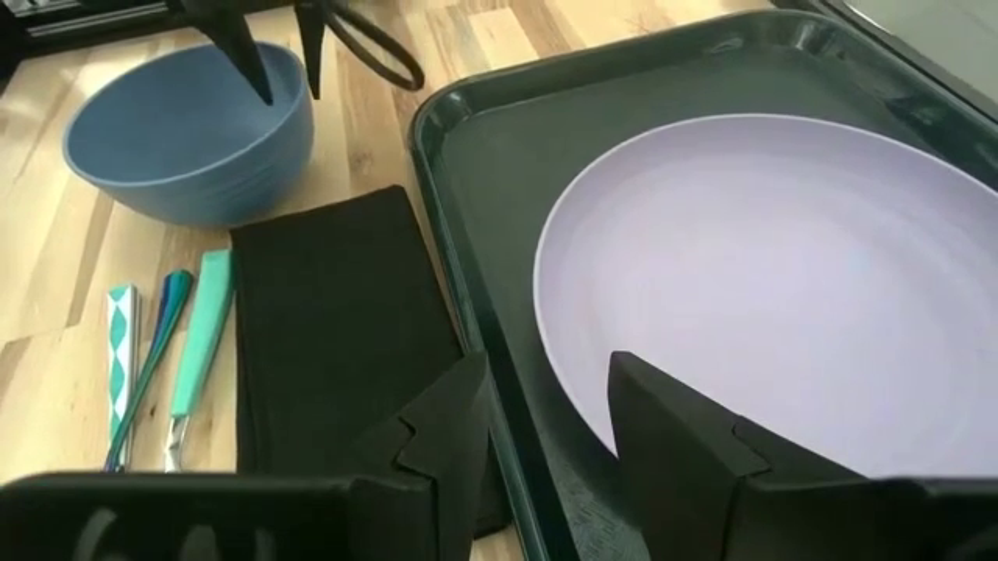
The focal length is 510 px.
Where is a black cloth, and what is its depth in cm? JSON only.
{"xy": [348, 343], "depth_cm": 28.9}
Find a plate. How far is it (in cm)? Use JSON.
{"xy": [767, 250], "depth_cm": 30.0}
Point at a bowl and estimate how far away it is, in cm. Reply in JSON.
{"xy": [195, 153], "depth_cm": 38.1}
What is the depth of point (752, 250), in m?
0.301
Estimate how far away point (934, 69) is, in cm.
35.8
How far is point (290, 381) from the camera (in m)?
0.278
